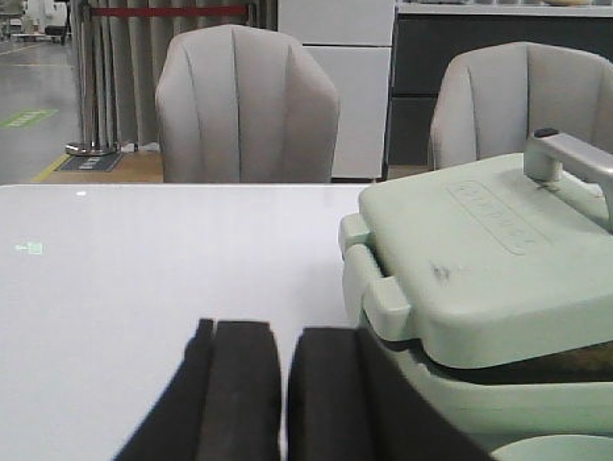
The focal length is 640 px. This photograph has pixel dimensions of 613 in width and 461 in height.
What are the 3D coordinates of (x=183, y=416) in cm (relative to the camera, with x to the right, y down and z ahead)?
(-1.6, 2.4, 8.4)

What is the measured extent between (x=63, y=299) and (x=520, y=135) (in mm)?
1100

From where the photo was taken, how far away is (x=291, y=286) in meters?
0.61

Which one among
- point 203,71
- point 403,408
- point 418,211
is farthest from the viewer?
point 203,71

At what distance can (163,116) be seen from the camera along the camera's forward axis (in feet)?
5.11

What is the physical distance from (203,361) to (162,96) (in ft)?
5.02

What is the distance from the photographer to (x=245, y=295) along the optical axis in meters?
0.59

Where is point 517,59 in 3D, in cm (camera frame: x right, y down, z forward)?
(45.3, -36.6, 139.5)

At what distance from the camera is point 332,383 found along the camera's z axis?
0.325ft

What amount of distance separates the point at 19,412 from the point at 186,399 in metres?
0.39

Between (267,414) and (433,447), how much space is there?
0.02m

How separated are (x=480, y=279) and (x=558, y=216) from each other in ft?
0.31

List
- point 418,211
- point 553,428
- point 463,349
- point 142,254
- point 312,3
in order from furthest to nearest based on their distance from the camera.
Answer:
point 312,3, point 142,254, point 418,211, point 553,428, point 463,349

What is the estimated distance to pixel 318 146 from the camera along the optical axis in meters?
1.70

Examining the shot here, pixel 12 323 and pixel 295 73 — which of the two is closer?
pixel 12 323

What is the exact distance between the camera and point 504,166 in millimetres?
545

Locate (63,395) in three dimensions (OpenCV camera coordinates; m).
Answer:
(-0.165, 0.112, 0.440)

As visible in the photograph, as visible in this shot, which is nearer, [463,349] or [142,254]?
[463,349]

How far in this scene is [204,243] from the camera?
702 mm

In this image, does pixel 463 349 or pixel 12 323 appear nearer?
pixel 463 349

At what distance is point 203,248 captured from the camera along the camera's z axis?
690mm

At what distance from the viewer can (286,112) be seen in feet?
5.64

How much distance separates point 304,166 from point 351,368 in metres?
1.64
